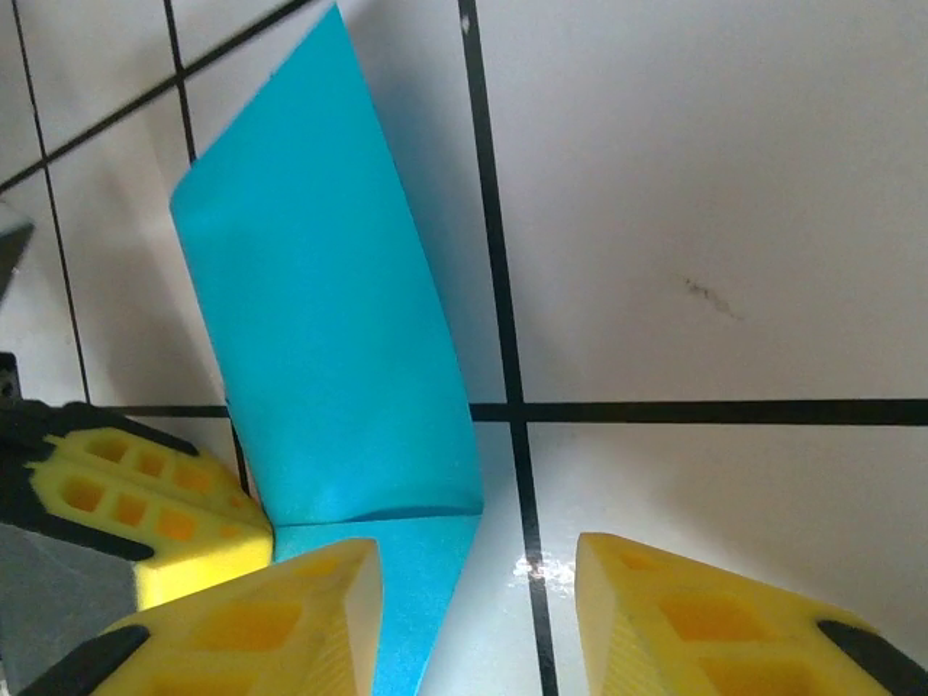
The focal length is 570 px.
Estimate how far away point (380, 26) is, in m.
0.124
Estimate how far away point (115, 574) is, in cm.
13.4
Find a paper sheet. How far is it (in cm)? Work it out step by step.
Location: (334, 334)
Edge pixels: (254, 98), (428, 657)
Apparent size = √((428 - 254)² + (657 - 98)²) = 585 px
Actual size ≈ 14.0 cm
Depth = focal length × actual size / apparent size = 570 × 14.0 / 585 = 13.6 cm
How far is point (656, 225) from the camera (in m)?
0.098
